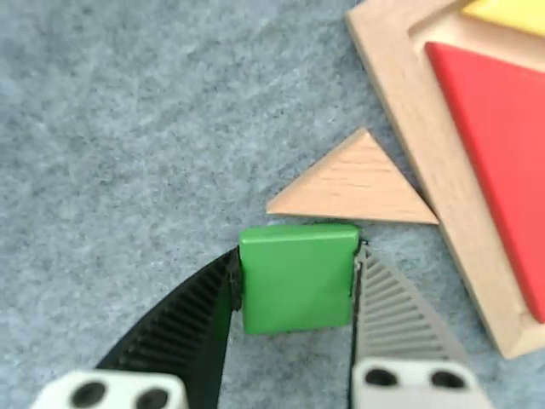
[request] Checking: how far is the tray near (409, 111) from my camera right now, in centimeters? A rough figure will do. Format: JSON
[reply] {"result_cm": 9}
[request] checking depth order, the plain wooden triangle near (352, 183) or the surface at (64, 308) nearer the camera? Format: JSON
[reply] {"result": "plain wooden triangle near (352, 183)"}
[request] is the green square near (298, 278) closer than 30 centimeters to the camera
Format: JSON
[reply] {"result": true}
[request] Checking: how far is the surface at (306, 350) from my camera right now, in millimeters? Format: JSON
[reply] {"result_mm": 140}
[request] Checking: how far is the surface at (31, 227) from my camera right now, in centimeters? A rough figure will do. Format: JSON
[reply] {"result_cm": 12}
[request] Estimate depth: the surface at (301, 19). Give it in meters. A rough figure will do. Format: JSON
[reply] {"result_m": 0.09}
